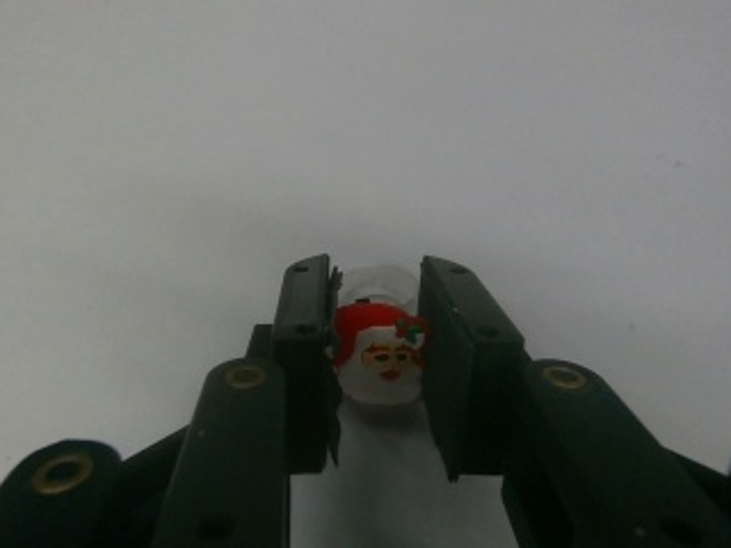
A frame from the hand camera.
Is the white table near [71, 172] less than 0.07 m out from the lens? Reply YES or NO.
NO
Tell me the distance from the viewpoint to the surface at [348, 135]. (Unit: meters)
Its depth is about 0.151 m.
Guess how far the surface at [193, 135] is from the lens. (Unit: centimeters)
14.6 cm, roughly.
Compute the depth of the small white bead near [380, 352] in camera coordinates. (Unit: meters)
Somewhere near 0.088 m.
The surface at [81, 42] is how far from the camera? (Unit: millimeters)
That's 161 mm.
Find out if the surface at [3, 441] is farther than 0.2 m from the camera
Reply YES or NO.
NO
